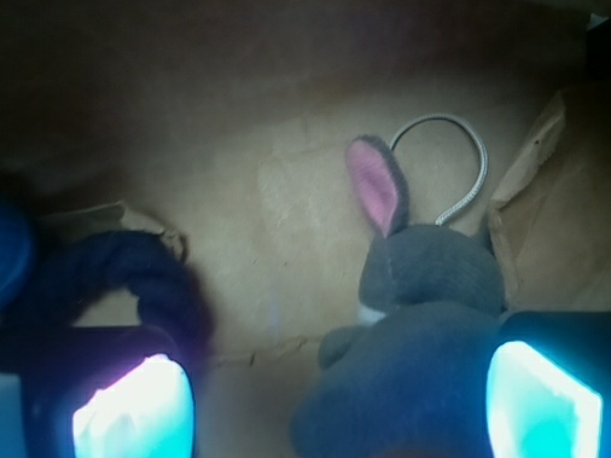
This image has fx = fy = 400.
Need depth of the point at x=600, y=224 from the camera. 0.11 m.
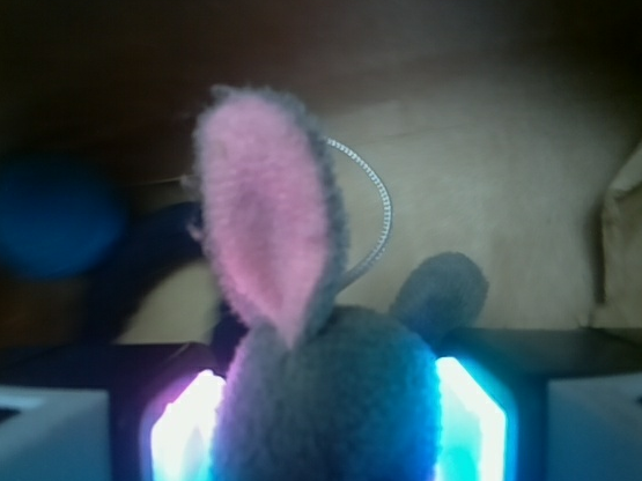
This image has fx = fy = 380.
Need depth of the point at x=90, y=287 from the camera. 0.13 m.
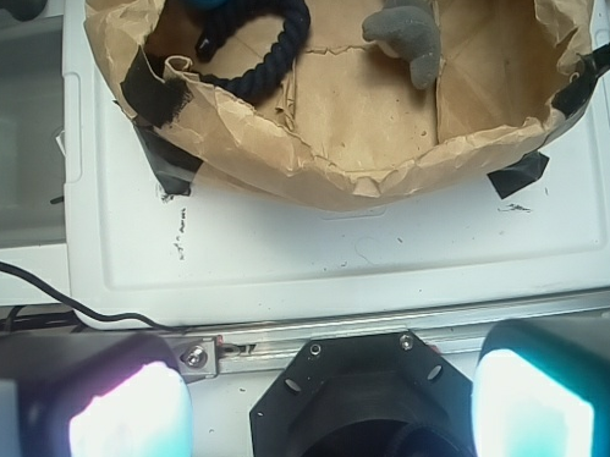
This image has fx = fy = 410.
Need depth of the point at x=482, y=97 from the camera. 0.28 m.
